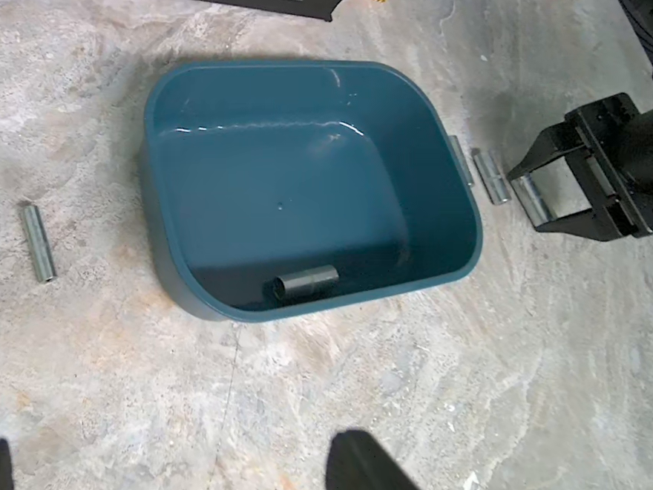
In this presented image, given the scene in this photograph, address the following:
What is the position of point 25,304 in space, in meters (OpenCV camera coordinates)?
(-0.179, 0.036, 0.271)

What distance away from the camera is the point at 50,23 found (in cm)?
32.2

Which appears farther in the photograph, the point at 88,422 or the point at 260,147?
the point at 260,147

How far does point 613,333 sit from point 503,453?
0.178m

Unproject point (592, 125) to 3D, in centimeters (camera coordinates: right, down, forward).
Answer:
(20.5, -9.6, 48.2)

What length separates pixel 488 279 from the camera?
0.492 m

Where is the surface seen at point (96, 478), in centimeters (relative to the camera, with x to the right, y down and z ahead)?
(-13.0, 12.5, 27.5)

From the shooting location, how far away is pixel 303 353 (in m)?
0.373

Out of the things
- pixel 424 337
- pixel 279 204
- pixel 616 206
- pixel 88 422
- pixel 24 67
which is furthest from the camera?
pixel 616 206

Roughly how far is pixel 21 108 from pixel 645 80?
30.24 inches

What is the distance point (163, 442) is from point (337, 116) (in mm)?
278

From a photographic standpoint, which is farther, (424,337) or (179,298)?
(424,337)

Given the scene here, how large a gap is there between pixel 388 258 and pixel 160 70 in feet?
0.757

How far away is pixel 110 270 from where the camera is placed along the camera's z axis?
30.6 centimetres

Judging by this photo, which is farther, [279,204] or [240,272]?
[279,204]

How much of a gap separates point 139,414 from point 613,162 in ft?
1.360

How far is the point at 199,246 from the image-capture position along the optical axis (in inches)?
13.57

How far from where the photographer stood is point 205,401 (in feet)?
1.060

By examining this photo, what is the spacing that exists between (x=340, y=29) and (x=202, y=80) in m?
0.218

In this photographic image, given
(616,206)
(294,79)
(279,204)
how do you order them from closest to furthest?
(294,79) < (279,204) < (616,206)

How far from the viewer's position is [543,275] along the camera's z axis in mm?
529

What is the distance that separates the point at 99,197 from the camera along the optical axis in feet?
1.026

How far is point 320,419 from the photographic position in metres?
0.367
